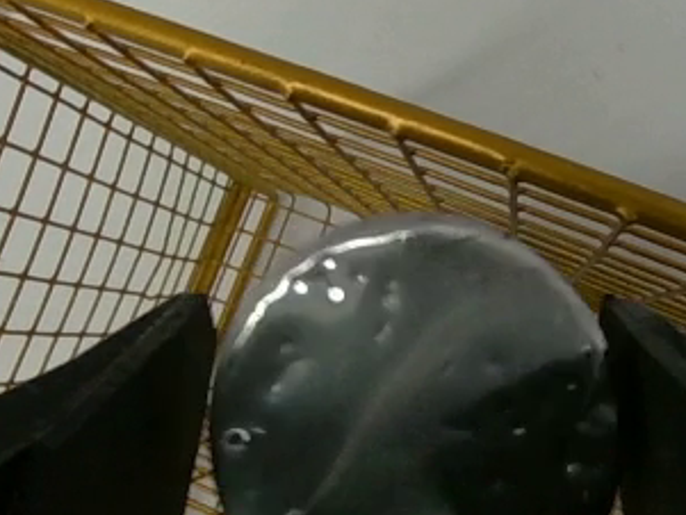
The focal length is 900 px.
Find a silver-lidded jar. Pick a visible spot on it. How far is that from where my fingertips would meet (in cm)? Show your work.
Where the fingertips would meet: pixel (400, 316), depth: about 14.9 cm
Silver-lidded jar: pixel (415, 404), depth: about 11.0 cm
Ahead = object depth - fingertip depth = 11.0 - 14.9 = -3.9 cm
Right of the fingertips: about 0.2 cm
Down from the fingertips: about 0.5 cm
Distance = sqrt(ahead^2 + right^2 + down^2) = sqrt((-3.9)^2 + 0.2^2 + 0.5^2) = 3.9 cm
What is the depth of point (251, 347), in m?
0.113
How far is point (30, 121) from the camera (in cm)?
36.6
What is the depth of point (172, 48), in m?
0.104
